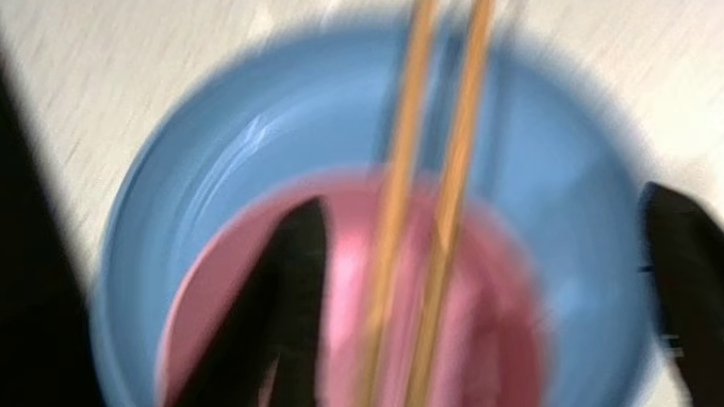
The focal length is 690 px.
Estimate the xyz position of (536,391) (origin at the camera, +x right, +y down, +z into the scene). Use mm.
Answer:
(51, 55, 195)

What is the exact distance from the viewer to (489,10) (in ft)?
0.924

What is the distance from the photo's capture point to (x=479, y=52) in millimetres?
267

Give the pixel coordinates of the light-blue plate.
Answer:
[562, 165]

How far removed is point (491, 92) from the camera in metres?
0.269

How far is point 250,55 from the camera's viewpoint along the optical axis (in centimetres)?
28.4

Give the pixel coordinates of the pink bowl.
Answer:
[476, 389]

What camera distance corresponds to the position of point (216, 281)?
21.9cm

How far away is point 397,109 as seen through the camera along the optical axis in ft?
0.899

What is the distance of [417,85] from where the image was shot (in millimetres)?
272

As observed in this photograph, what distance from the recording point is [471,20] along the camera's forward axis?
0.281m
